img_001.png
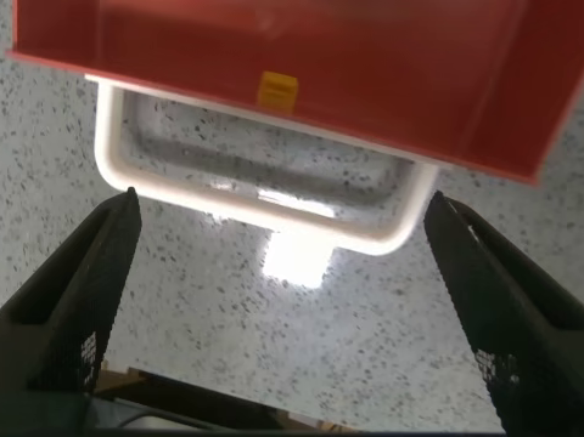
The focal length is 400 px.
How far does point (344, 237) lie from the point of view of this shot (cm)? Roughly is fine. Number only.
18

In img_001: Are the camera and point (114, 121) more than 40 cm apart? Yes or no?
No.

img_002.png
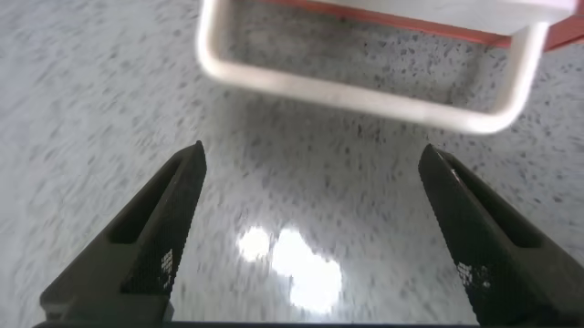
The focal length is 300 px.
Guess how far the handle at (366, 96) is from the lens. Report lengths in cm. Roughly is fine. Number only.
13

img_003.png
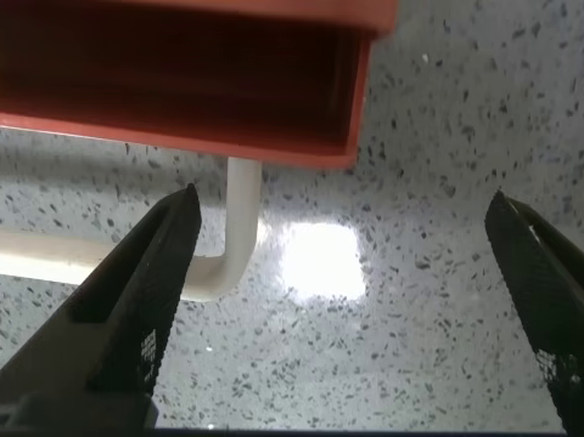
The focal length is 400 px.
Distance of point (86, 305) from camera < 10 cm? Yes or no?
Yes.

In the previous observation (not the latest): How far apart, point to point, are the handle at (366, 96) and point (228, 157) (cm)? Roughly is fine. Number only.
9

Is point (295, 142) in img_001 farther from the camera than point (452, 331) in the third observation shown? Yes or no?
Yes.

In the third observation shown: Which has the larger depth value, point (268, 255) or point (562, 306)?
point (268, 255)

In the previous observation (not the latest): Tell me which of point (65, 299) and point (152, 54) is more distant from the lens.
point (152, 54)

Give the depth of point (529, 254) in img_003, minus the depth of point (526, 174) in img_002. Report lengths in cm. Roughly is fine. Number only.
-7

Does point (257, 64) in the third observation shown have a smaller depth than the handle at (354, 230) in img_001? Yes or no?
Yes.

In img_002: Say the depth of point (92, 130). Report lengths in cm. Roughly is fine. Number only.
19

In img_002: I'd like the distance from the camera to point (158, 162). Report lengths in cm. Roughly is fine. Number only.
19

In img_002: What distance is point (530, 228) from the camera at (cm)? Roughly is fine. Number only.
8

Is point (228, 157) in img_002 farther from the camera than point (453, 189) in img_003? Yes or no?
Yes.

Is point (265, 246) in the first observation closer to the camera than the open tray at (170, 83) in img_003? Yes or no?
No.

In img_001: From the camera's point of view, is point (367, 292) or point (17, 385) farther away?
point (367, 292)

